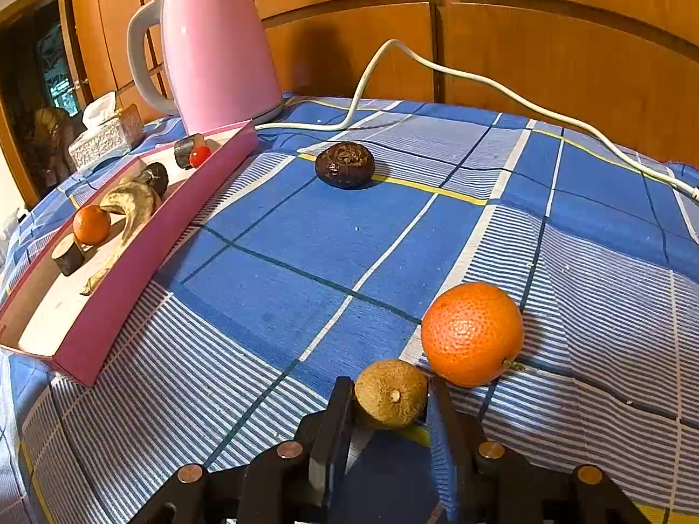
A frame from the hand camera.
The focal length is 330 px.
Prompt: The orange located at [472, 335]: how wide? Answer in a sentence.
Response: Edge to edge, the orange located at [472, 335] spans 4 cm.

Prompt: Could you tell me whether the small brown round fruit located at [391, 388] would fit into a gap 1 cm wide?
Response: No.

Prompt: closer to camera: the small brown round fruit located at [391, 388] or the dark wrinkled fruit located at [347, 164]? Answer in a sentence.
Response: In the depth comparison of the small brown round fruit located at [391, 388] and the dark wrinkled fruit located at [347, 164], the closer one is the small brown round fruit.

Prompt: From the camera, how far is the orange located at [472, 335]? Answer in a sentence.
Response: The estimated depth of the orange located at [472, 335] from the camera is 10 cm.

